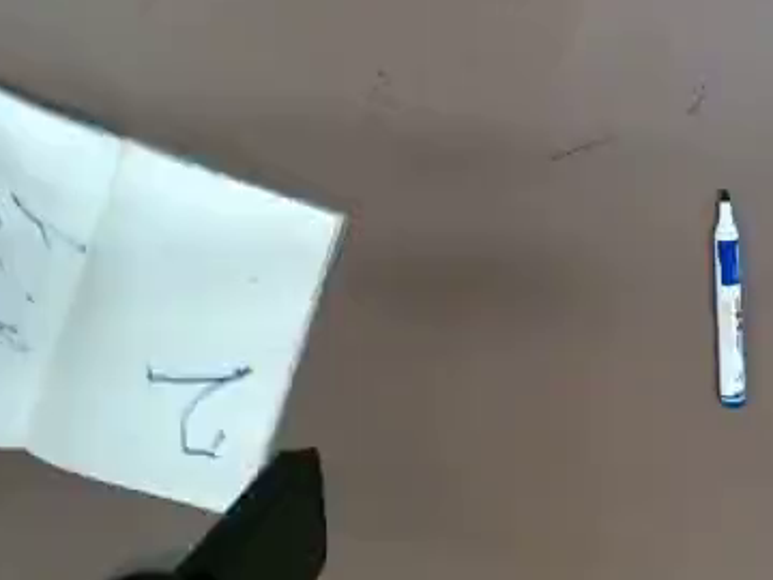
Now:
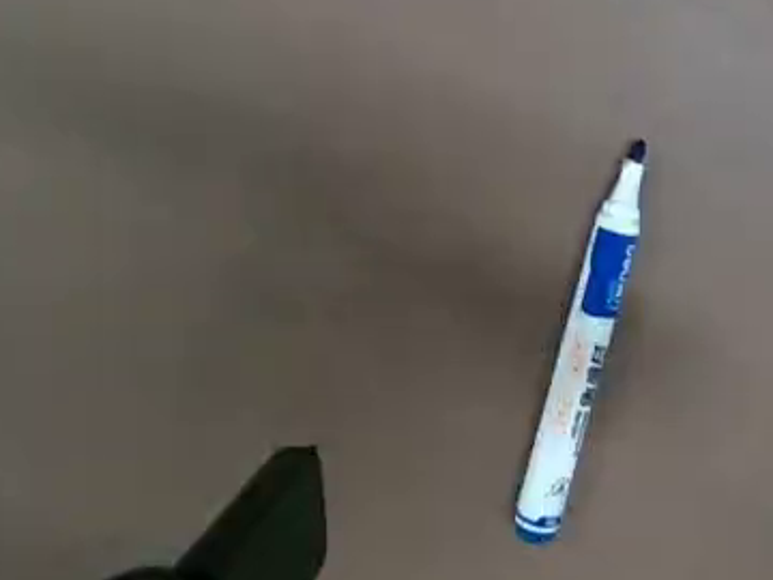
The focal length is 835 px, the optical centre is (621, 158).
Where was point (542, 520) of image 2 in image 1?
[735, 395]
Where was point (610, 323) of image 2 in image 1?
[738, 286]
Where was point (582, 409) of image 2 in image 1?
[738, 333]
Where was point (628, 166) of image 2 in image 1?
[722, 204]
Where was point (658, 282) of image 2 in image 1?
[756, 257]
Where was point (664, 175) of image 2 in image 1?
[742, 202]
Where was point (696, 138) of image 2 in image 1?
[752, 178]
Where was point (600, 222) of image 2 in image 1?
[717, 237]
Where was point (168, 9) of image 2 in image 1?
[468, 201]
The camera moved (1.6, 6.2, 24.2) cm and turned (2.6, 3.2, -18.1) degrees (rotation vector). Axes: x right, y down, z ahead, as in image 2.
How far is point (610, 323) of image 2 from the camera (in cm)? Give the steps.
Same point in image 1: (738, 286)
Lens distortion: small
With the camera's turn undone = (738, 286) rotated by (-2.6, -3.2, 18.1) degrees = (641, 347)
Disparity in x = 641 - 610 = 31 px
Pixels from centre = 641 - 621 = 20 px
Depth = (focal length * move right - pixels from centre * move ahead) / disparity = (835 * 1.6 - 20 * 24.2) / 31 = (1336 - 484) / 31 = 852 / 31 = 27.5 cm
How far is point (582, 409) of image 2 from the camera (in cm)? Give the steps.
Same point in image 1: (738, 333)
Lens distortion: small
With the camera's turn undone = (738, 333) rotated by (-2.6, -3.2, 18.1) degrees = (626, 392)
Disparity in x = 626 - 582 = 44 px
Pixels from centre = 626 - 621 = 5 px
Depth = (focal length * move right - pixels from centre * move ahead) / disparity = (835 * 1.6 - 5 * 24.2) / 44 = (1336 - 121) / 44 = 1215 / 44 = 27.6 cm
